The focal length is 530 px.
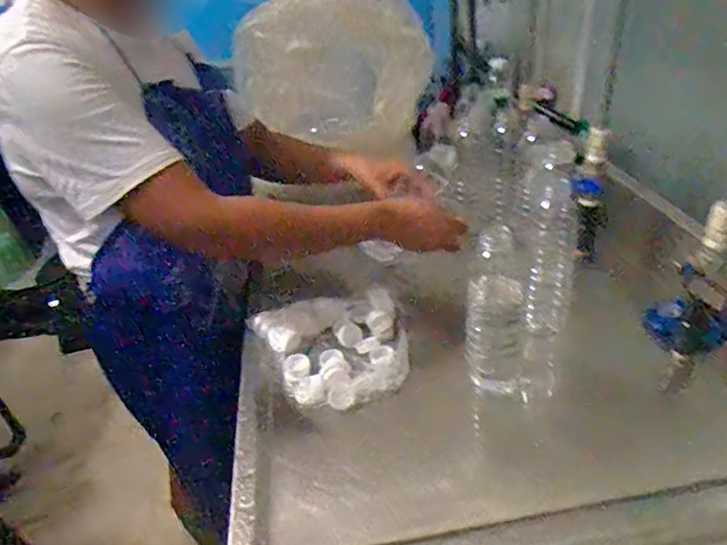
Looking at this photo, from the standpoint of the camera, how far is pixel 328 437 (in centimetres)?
59.9

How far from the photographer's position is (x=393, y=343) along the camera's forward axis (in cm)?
70.0

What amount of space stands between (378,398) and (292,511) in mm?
167

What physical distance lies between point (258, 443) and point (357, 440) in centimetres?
10.9

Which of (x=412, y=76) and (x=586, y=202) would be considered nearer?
(x=586, y=202)

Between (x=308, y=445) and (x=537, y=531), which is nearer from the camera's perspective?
(x=537, y=531)

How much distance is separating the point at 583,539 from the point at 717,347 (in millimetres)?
312

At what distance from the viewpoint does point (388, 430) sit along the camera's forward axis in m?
0.602

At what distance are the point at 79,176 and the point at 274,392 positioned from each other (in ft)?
1.158

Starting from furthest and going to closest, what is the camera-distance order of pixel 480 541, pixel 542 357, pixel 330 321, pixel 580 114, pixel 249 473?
pixel 580 114 > pixel 330 321 > pixel 542 357 > pixel 249 473 > pixel 480 541

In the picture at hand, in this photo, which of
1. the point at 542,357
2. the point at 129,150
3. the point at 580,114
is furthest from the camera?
the point at 580,114

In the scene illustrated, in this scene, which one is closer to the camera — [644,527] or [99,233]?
[644,527]

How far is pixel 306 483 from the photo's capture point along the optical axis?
0.550 m

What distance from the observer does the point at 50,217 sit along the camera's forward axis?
0.776 m

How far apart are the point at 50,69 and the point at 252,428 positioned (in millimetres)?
468

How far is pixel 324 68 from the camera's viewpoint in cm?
123.3

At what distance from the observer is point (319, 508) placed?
1.733 ft

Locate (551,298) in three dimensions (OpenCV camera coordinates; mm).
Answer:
(248, 34, 704)

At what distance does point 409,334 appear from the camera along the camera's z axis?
2.310ft

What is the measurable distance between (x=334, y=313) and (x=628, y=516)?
1.419 feet

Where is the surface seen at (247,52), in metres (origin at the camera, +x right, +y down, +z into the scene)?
(-0.229, -0.435, 1.057)

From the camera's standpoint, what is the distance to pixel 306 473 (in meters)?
0.561

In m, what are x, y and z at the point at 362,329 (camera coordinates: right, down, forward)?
(-0.002, 0.079, 0.740)
